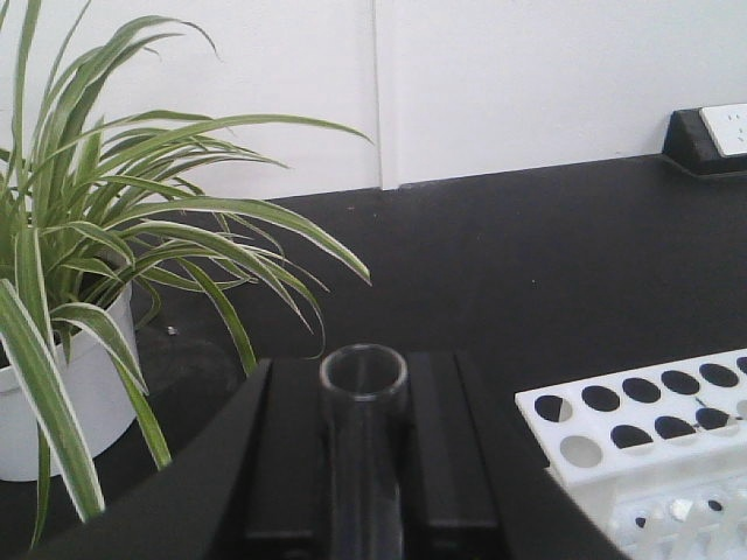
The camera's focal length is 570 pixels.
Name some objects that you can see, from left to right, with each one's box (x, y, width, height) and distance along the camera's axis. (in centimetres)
- white plant pot: [0, 286, 137, 196], 46.1 cm
- green spider plant: [0, 0, 369, 542], 42.1 cm
- white tube rack: [515, 349, 232, 211], 33.5 cm

